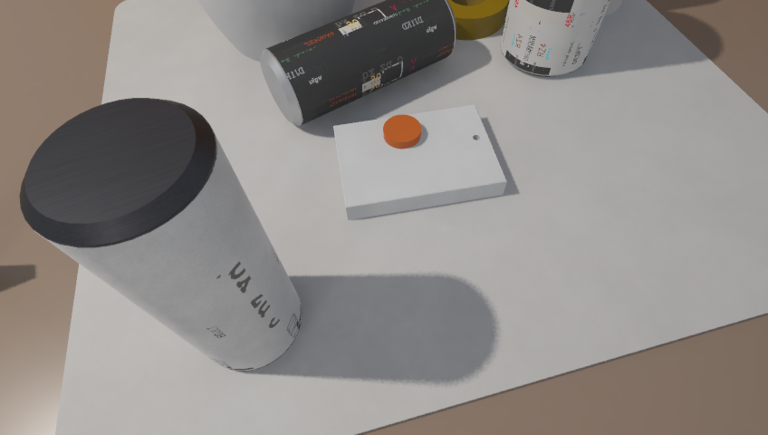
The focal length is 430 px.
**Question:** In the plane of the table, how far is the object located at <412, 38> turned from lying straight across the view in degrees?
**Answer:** 33

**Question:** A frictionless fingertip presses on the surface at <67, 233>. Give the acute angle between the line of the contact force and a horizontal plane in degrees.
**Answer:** 45

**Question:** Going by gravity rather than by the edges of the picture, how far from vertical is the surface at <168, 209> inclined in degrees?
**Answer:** 45

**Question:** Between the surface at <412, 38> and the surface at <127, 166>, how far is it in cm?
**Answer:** 22.5

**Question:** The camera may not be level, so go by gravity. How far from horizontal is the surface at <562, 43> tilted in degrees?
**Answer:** 90

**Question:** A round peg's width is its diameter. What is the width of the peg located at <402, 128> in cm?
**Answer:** 2.4

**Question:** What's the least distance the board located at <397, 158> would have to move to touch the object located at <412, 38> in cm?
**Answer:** 1.3

